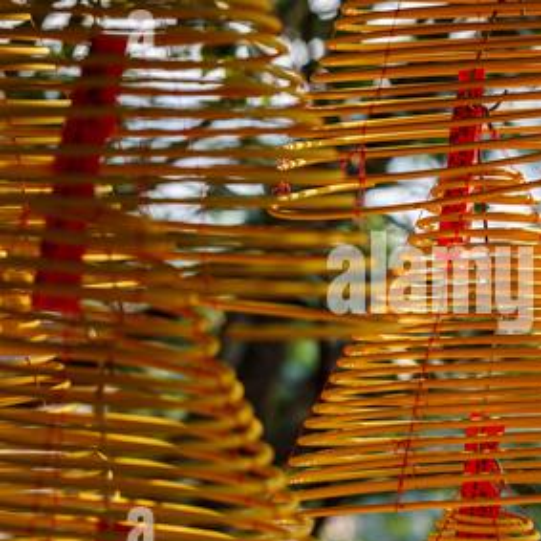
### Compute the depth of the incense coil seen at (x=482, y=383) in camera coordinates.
about 2.83m

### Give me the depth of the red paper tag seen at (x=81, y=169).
about 2.47m

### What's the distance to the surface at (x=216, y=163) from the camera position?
about 2.46m

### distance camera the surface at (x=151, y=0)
about 2.47m

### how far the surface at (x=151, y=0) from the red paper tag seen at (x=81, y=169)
about 0.19m

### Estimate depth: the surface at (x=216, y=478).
about 2.34m

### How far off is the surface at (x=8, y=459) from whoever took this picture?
about 2.45m

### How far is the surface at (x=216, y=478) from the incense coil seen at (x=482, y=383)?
about 0.56m

